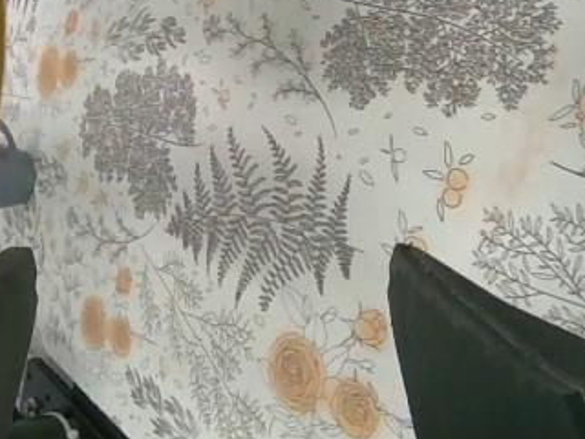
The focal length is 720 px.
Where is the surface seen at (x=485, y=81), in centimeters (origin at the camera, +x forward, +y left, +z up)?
(29.3, -7.7, 5.5)

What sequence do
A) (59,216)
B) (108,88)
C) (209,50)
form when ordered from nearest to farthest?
1. (209,50)
2. (108,88)
3. (59,216)

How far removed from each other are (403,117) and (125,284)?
25.5 cm

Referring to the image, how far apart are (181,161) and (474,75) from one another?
0.208m

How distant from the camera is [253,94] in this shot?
0.396 m

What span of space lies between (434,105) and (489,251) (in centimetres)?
6.6

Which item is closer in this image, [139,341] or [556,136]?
[556,136]

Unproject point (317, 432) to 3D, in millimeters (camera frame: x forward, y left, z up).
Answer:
(362, -11, -104)

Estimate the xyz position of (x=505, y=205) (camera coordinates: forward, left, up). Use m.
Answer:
(0.287, -0.082, 0.006)

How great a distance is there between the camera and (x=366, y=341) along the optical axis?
338mm

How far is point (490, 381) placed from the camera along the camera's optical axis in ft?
0.324

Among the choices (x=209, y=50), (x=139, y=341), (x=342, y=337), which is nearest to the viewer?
(x=342, y=337)

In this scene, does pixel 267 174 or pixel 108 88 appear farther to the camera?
pixel 108 88

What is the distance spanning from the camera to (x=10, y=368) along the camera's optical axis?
0.129 m

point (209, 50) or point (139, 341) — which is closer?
point (209, 50)

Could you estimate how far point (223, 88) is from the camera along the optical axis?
415mm

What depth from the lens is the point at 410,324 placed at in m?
0.137

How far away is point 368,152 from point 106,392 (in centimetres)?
28.8

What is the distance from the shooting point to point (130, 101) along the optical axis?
491 millimetres

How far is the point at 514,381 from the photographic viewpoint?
0.091 meters

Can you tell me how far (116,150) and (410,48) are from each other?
26.0 centimetres

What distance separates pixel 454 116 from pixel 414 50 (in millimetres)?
37

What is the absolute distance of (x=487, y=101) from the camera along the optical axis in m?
0.292
